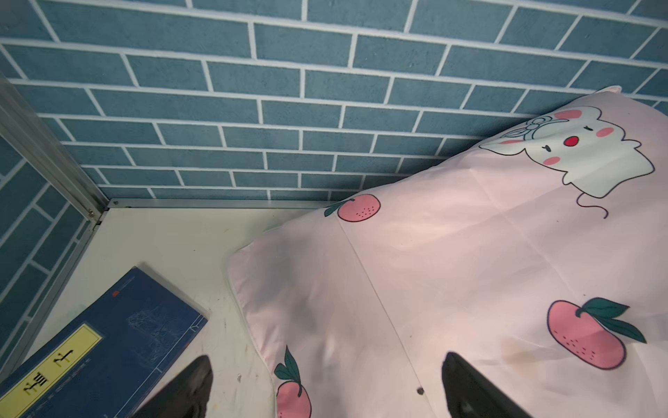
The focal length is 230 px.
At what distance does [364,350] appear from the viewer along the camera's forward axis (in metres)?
0.216

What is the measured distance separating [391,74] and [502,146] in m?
0.171

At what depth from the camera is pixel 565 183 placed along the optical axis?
0.267m

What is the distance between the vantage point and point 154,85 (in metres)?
0.310

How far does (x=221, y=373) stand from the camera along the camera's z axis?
28.0 cm

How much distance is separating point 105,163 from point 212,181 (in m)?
0.167

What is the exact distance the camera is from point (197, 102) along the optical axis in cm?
33.0

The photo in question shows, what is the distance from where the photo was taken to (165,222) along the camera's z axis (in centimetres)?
40.6

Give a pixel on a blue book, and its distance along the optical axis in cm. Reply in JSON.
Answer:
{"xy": [97, 344], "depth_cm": 27.9}

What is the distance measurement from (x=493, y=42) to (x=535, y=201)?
200 mm

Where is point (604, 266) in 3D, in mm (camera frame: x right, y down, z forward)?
(261, 44, 220)

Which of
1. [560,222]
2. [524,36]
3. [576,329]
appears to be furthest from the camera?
[524,36]

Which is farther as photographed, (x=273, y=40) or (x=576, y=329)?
(x=273, y=40)

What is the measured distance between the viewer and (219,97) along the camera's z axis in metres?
0.327

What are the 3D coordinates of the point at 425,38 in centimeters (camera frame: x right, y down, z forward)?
(12.0, -20.9, 29.3)

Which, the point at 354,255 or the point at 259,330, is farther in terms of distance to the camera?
the point at 259,330

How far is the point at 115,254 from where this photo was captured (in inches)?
14.29

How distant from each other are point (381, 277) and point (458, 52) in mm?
294
